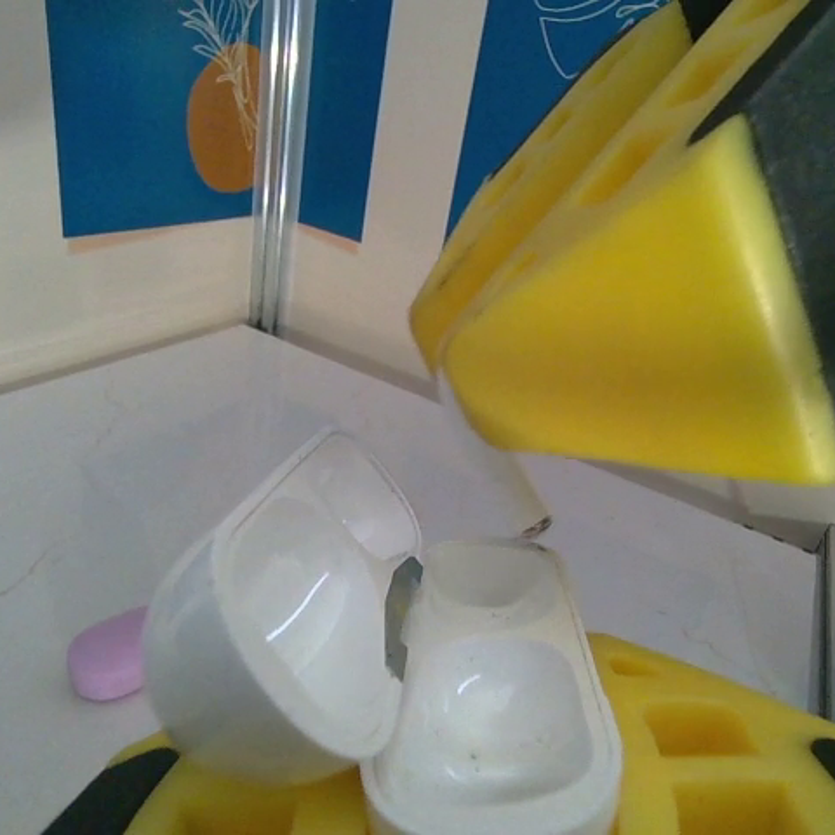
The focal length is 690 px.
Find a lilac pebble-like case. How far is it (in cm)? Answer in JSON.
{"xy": [105, 656], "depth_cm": 36.2}
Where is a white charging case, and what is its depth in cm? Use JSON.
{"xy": [486, 705], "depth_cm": 5.9}
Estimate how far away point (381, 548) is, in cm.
8.2
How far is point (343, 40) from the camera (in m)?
0.767
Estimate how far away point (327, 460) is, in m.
0.082
